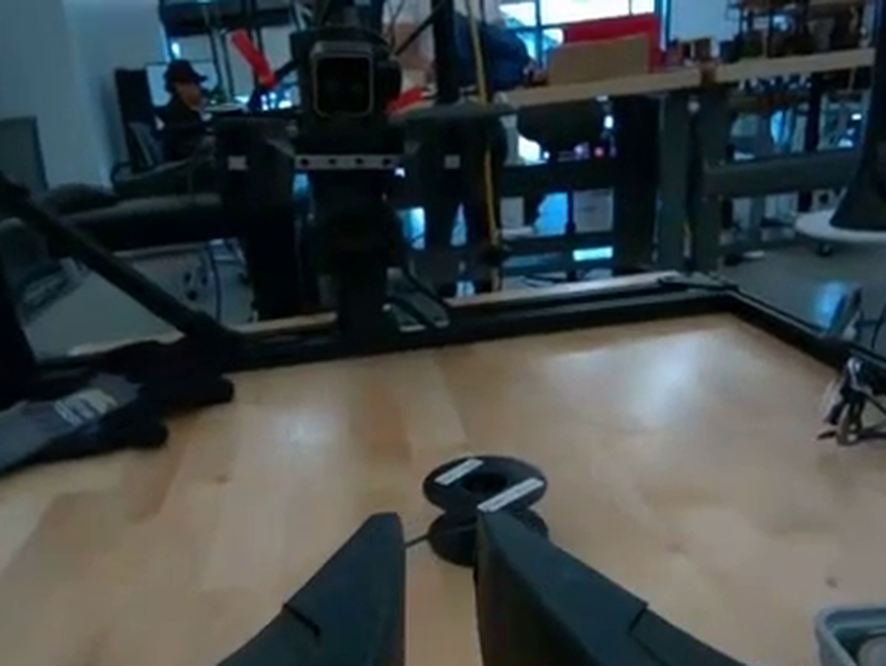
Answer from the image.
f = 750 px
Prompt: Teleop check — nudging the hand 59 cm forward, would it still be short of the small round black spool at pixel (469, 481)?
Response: No.

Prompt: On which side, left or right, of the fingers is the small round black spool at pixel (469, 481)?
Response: Right.

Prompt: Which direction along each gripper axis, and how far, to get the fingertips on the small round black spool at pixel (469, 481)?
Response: Right: 4.5 cm, down: 12.6 cm and forward: 28.7 cm.

